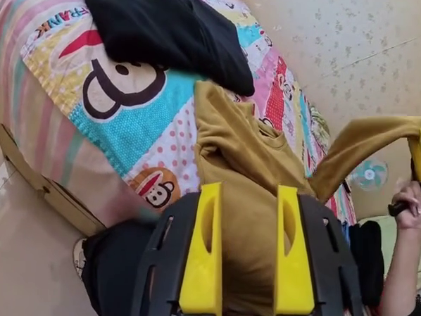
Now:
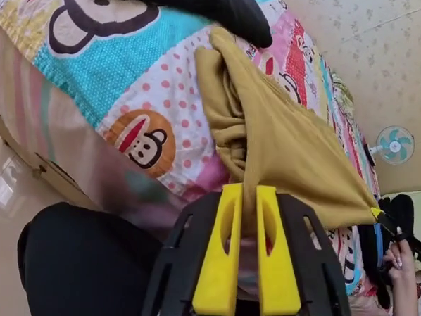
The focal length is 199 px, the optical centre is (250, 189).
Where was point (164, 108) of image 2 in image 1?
[173, 166]
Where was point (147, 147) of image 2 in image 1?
[160, 193]
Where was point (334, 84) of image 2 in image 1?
[312, 118]
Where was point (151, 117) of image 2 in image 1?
[164, 173]
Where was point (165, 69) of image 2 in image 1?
[172, 135]
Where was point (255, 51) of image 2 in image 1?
[239, 100]
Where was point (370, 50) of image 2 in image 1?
[347, 85]
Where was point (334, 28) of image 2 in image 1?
[314, 65]
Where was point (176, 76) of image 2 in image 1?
[180, 140]
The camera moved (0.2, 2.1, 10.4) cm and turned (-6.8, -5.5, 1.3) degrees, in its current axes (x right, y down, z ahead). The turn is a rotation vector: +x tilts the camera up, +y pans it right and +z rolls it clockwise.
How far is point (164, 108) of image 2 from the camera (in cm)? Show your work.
Same point in image 1: (173, 166)
Lens distortion: too large to triangulate
Estimated depth ≈ 19.9 cm
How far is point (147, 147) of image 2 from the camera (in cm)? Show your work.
Same point in image 1: (160, 193)
Lens distortion: too large to triangulate
Estimated depth ≈ 20.2 cm
